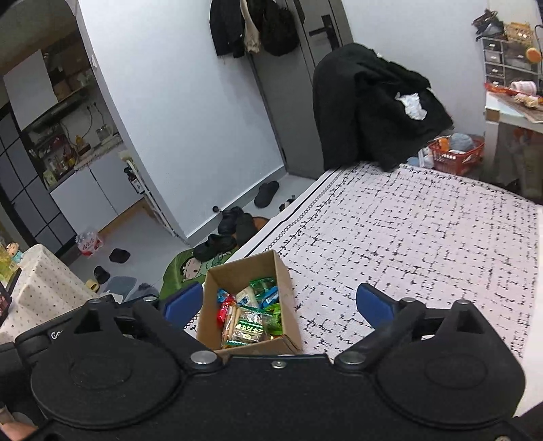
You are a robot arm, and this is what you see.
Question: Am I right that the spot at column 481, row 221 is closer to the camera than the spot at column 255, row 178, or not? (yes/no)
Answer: Yes.

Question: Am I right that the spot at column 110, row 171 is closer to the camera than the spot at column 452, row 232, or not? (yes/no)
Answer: No.

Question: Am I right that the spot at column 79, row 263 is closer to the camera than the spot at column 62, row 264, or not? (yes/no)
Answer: No.

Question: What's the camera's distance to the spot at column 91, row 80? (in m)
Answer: 1.70 m.

